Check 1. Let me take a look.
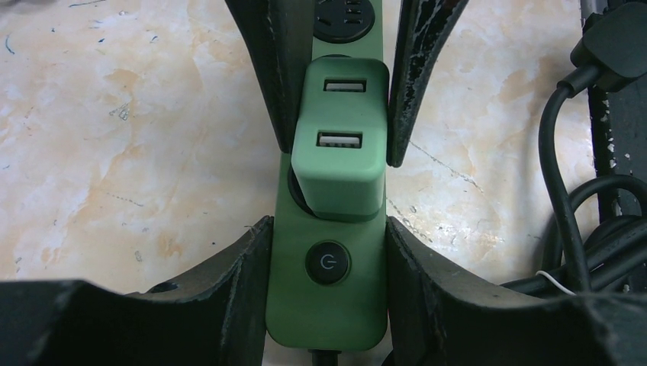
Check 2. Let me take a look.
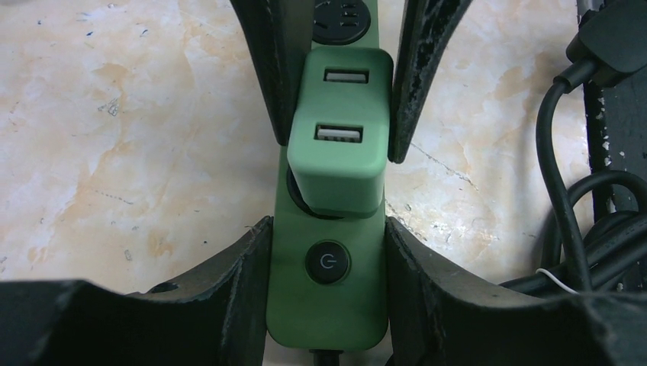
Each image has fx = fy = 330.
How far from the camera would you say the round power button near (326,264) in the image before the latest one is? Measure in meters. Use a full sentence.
The round power button near (326,264) in the image before the latest one has a depth from the camera of 0.121 m.
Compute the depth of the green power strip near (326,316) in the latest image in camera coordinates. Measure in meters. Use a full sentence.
The picture puts the green power strip near (326,316) in the latest image at a depth of 0.117 m.
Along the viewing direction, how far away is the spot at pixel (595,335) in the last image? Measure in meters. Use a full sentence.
The camera's distance to the spot at pixel (595,335) in the last image comes out to 0.034 m.
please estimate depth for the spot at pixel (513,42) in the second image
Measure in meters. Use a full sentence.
The distance between the lens and the spot at pixel (513,42) in the second image is 0.207 m.
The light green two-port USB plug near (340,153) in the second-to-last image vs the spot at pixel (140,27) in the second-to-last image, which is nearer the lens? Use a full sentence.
In the depth comparison of the light green two-port USB plug near (340,153) in the second-to-last image and the spot at pixel (140,27) in the second-to-last image, the closer one is the light green two-port USB plug near (340,153) in the second-to-last image.
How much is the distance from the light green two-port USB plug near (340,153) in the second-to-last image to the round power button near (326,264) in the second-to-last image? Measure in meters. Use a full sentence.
Between the light green two-port USB plug near (340,153) in the second-to-last image and the round power button near (326,264) in the second-to-last image, the distance is 0.051 m.
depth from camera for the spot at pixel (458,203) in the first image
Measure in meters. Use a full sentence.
From where the picture was taken, the spot at pixel (458,203) in the first image is about 0.169 m away.
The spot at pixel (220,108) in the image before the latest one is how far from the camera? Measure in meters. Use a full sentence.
The z-distance from the camera to the spot at pixel (220,108) in the image before the latest one is 0.191 m.
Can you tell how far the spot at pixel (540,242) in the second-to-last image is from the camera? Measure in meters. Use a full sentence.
The spot at pixel (540,242) in the second-to-last image appears at a camera distance of 0.161 m.
